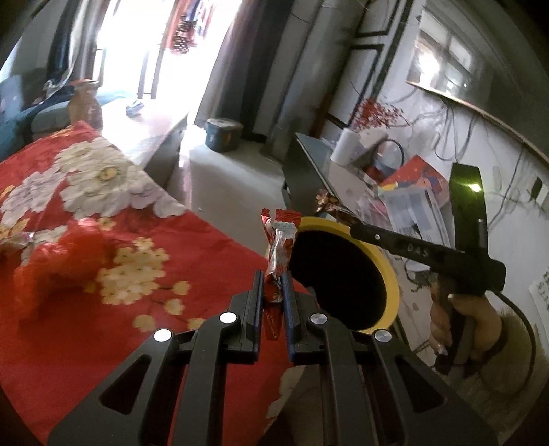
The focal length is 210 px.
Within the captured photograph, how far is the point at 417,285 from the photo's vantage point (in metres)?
0.504

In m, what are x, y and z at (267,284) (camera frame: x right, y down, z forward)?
(-0.003, 0.033, 0.114)

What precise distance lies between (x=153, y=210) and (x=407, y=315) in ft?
1.873

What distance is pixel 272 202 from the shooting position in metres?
1.382

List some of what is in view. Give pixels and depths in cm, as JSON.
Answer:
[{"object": "red floral cloth", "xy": [214, 266], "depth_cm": 21.0}, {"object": "red snack wrapper", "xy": [279, 254], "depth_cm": 13.5}, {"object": "yellow-rimmed bin", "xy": [391, 274], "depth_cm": 37.8}]

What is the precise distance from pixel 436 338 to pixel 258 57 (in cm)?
208.5

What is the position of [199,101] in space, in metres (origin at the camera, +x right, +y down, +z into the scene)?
(-0.715, -1.195, 1.683)

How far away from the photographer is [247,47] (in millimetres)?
1339

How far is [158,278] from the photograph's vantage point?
178 mm

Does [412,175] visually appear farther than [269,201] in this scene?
No

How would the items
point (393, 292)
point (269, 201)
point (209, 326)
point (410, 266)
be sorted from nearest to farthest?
point (209, 326), point (393, 292), point (410, 266), point (269, 201)

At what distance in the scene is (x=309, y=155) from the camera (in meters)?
1.041

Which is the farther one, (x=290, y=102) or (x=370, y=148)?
(x=290, y=102)

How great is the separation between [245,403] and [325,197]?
0.229 m

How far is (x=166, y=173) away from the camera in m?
1.084

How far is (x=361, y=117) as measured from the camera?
951 millimetres

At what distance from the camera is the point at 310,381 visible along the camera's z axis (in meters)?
0.155

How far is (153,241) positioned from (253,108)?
198.3cm
